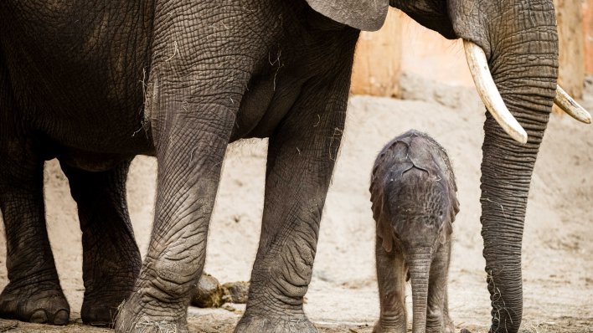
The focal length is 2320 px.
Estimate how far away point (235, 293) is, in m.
18.734
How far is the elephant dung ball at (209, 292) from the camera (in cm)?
1785.9
